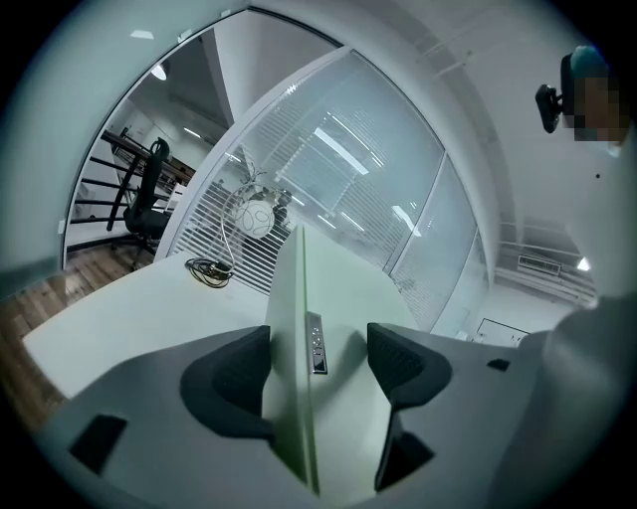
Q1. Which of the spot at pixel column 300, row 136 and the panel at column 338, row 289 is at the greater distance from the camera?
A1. The more distant is the spot at pixel column 300, row 136.

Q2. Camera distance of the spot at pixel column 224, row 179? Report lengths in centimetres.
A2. Estimated at 51.1 cm.

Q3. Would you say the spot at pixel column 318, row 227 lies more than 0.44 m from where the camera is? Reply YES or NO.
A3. YES

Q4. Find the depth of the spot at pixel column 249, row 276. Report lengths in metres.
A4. 0.612 m from the camera.

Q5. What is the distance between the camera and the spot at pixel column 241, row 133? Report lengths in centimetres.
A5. Depth: 47.7 cm.

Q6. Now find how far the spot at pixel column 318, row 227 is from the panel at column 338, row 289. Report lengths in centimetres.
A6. Straight line: 59.9 cm.

